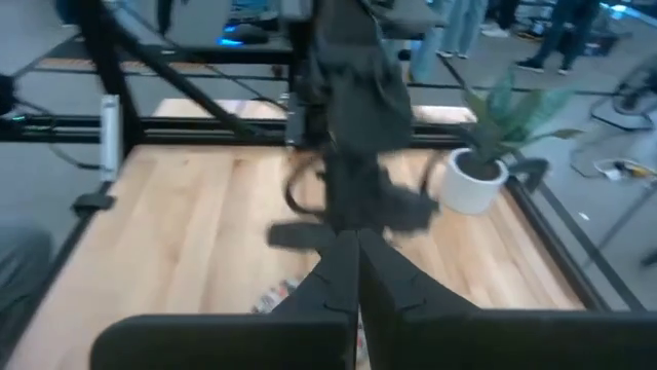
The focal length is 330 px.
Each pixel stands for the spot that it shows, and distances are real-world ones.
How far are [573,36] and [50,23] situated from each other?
5.50 metres

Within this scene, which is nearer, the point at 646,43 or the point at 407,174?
the point at 407,174

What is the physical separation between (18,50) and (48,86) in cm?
76.5

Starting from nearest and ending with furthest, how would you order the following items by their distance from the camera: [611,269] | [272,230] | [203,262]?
[272,230] < [203,262] < [611,269]

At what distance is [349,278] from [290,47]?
945mm

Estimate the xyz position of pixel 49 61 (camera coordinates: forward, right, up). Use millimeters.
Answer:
(2839, -2401, 1093)

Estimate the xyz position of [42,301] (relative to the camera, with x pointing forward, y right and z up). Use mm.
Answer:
(416, -361, -145)

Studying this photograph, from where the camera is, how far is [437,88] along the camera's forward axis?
2.90 m

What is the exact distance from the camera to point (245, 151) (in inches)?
26.34

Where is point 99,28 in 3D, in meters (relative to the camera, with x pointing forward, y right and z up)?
(0.512, -0.356, 0.249)

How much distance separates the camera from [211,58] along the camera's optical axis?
35.10 inches

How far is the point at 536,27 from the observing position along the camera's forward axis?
4.11 m

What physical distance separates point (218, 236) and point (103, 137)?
0.30m

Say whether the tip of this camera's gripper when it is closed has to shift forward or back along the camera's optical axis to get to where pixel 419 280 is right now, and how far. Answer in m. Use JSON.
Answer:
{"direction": "back", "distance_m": 0.039}

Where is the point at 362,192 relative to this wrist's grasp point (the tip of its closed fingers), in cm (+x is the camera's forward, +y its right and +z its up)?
(19.8, 2.3, 1.4)

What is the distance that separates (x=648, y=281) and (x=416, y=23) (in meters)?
1.70

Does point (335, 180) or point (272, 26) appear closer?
point (335, 180)

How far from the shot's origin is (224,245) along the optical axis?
1.630 ft

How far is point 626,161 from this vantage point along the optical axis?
7.345 feet

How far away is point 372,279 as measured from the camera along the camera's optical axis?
0.08 metres

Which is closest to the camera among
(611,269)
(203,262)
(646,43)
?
(203,262)

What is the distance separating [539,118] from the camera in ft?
1.53

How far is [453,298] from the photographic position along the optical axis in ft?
0.21

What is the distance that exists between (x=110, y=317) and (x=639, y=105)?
142.21 inches

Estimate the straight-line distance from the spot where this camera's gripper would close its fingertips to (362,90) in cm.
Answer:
16.8

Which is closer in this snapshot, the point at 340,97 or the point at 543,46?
the point at 340,97

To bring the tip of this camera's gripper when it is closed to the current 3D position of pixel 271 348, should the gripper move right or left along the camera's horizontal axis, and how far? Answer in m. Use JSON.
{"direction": "left", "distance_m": 0.016}
